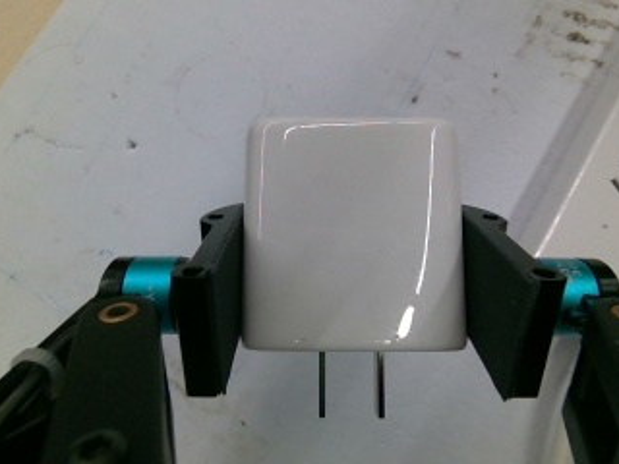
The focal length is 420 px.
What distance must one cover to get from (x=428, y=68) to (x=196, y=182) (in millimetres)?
132

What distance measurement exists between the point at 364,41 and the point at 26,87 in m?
0.192

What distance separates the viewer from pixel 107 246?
0.214 m

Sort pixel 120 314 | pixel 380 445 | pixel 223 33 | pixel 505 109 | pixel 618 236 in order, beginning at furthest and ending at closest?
pixel 223 33
pixel 505 109
pixel 380 445
pixel 618 236
pixel 120 314

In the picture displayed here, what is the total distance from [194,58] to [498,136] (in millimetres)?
164

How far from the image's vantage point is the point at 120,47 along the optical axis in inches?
9.28

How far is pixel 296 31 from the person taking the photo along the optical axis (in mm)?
225

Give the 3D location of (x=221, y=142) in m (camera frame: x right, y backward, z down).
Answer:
(-0.045, -0.218, -0.047)

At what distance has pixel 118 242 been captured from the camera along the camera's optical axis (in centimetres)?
21.3

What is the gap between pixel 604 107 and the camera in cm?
17.6

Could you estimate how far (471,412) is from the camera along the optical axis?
18.0 cm

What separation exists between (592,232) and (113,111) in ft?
0.776

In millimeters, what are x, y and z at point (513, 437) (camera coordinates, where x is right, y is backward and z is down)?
(87, -177, 88)

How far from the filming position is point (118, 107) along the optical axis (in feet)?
0.750

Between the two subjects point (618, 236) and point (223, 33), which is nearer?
point (618, 236)

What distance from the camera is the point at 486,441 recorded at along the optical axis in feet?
0.583

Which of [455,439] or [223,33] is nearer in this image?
[455,439]
